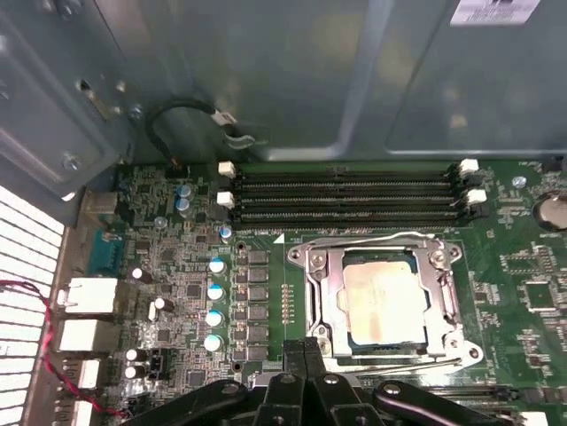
The true width of the cpu cover at (383, 303) is 0.05 m.
The camera's distance to the cpu cover at (383, 303) comes out to 0.19 m.
